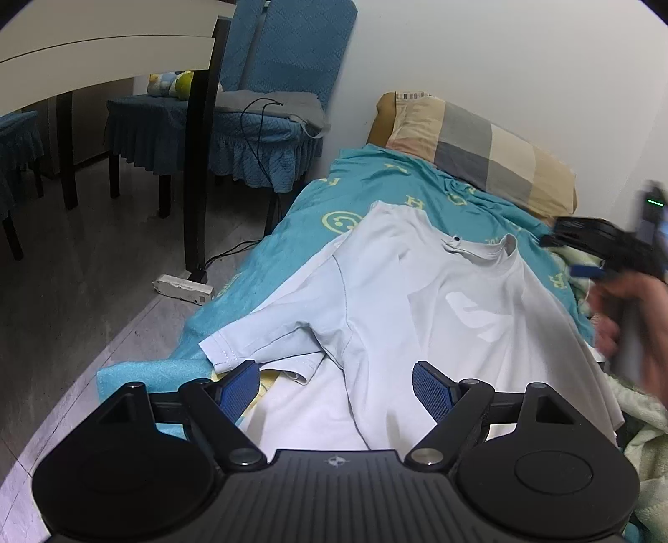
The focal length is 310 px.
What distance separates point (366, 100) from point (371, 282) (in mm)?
1037

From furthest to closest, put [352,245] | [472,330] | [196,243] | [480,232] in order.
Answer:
[196,243] > [480,232] > [352,245] > [472,330]

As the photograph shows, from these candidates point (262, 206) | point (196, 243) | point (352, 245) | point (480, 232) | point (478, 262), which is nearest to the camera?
point (352, 245)

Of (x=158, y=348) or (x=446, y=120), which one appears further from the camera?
(x=446, y=120)

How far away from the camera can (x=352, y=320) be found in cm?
29.7

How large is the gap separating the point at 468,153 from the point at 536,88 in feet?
1.720

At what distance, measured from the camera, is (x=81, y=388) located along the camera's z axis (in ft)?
1.669

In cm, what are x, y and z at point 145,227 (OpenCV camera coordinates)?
(-69.4, -23.2, 95.5)

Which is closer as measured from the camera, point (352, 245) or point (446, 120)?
point (352, 245)

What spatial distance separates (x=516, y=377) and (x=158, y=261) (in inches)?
38.16

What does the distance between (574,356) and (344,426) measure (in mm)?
320

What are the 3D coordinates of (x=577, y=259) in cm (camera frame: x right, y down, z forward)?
(58.5, -7.8, 59.1)

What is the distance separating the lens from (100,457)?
0.155ft

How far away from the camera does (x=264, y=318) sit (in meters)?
0.263

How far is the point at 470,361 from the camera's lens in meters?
0.281

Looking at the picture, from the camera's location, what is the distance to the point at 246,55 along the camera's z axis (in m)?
0.946

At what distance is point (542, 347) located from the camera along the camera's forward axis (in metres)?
0.329

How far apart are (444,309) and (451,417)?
0.275 metres

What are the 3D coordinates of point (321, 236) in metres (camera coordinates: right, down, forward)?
(-0.022, -0.077, 0.430)

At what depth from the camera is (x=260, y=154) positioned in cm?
86.7

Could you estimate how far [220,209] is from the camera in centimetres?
114.4

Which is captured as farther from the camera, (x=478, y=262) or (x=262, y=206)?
(x=262, y=206)

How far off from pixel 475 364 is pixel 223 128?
918mm
